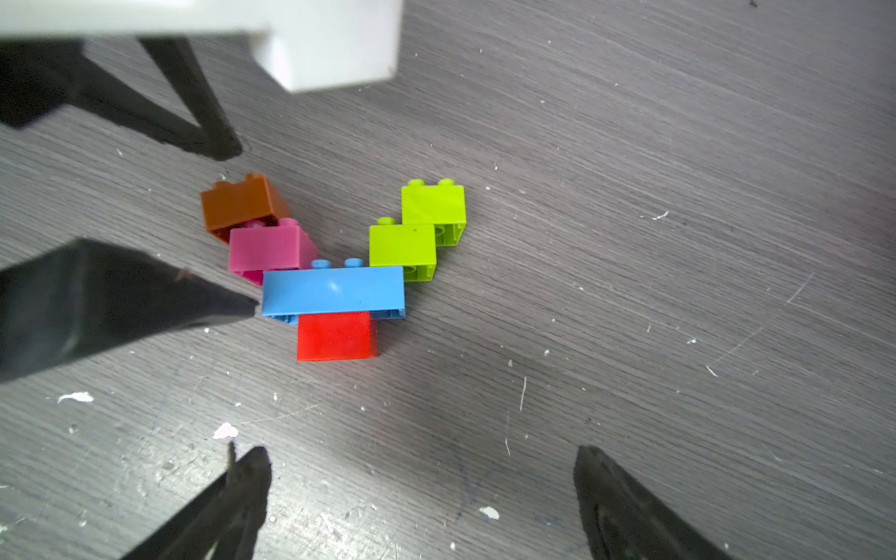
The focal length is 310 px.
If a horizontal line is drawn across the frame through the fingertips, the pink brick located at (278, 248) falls above it.
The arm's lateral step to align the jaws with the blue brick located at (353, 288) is 3.9 cm to the left.
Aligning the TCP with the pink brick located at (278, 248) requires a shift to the left.
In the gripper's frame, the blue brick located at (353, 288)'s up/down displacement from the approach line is 2.2 cm up.
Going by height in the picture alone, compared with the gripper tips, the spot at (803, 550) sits lower.
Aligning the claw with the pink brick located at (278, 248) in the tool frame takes 7.4 cm to the left and 3.7 cm up.
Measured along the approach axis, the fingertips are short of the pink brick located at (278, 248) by 7.2 cm.
